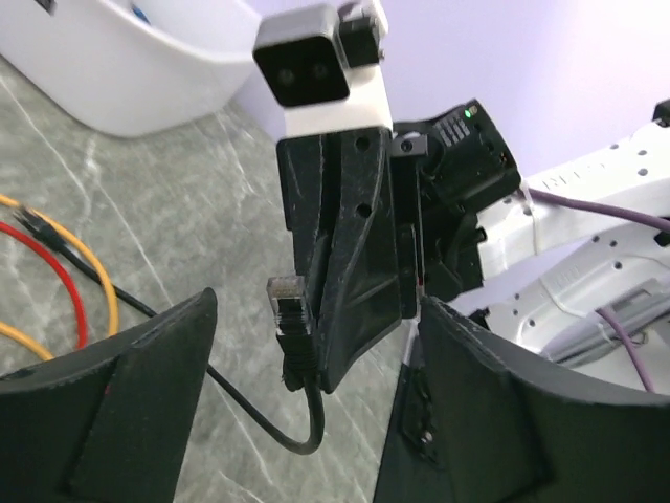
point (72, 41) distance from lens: 38 centimeters
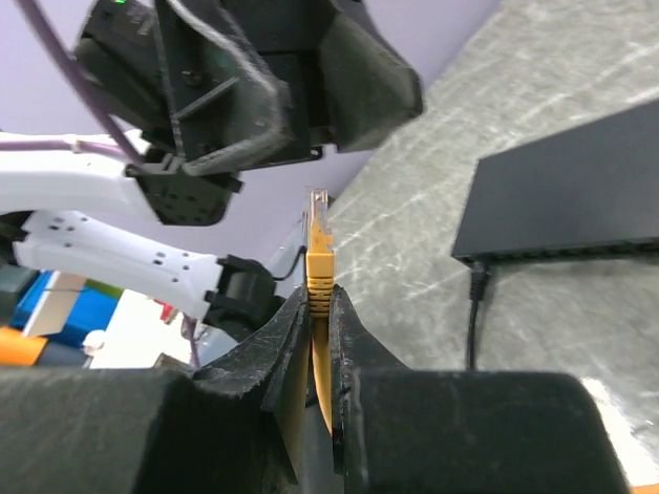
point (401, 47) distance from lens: 60 centimeters
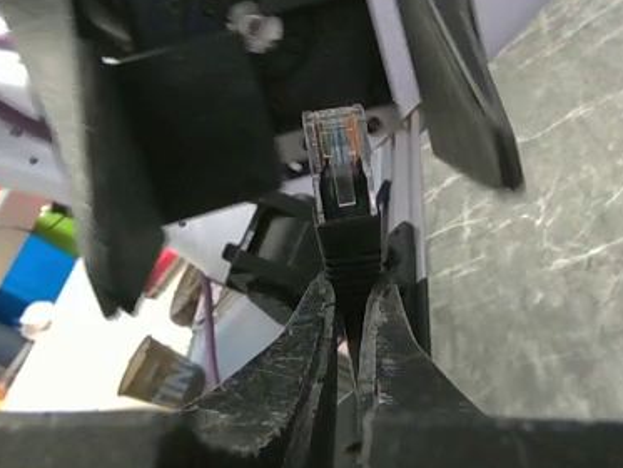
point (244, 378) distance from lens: 9 centimeters
